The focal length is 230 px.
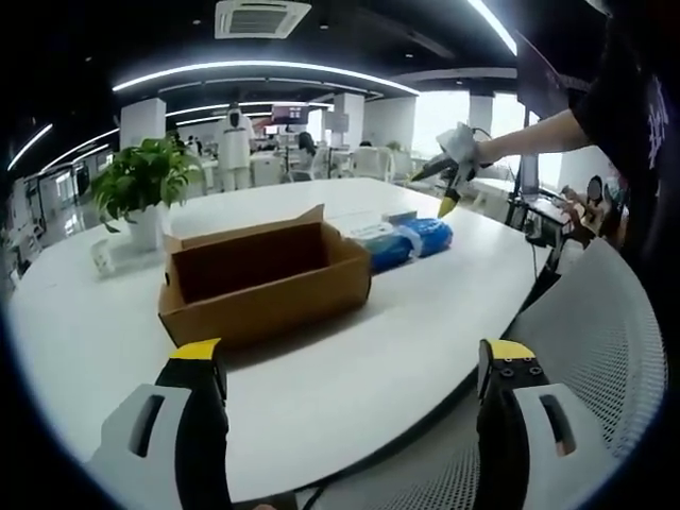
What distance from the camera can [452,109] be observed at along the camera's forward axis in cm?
437.4

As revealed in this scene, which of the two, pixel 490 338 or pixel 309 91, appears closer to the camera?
pixel 490 338

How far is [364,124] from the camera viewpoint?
6706 millimetres

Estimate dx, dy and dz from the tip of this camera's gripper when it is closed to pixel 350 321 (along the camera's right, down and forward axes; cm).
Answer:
(0.3, 6.0, 19.1)

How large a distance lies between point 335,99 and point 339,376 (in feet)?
24.586

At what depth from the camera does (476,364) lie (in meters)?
0.235

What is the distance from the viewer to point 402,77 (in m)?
4.128

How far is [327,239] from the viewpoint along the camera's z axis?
0.412 meters

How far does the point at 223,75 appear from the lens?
10.959ft

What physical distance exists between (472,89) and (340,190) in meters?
5.215

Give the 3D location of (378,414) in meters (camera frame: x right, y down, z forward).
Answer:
(0.031, 0.178, 0.186)

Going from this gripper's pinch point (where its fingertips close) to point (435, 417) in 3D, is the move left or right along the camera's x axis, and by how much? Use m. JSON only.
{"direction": "right", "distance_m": 0.100}

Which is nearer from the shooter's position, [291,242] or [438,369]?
[438,369]

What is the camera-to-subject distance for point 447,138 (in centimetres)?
38.2

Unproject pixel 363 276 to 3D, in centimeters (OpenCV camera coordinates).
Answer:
(2.1, 4.5, 32.4)

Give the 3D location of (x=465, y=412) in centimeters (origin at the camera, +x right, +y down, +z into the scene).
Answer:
(14.1, 20.2, 18.7)

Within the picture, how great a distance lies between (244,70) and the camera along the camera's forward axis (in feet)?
11.243

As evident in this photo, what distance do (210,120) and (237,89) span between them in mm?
1247

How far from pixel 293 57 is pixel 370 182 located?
4039 millimetres

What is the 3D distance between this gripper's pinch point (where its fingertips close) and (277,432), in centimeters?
15.6

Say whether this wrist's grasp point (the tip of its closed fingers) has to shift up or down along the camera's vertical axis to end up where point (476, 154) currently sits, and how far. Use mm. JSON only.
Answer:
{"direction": "up", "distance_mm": 239}

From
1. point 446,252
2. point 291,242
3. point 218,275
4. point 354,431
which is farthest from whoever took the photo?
point 446,252

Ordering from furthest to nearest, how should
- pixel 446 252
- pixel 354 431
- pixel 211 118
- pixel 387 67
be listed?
1. pixel 211 118
2. pixel 387 67
3. pixel 446 252
4. pixel 354 431

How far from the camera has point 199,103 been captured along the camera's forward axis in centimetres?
421.7

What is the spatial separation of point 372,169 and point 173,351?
3204 millimetres

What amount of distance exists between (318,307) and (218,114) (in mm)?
7070

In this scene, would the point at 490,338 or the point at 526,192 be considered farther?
the point at 526,192
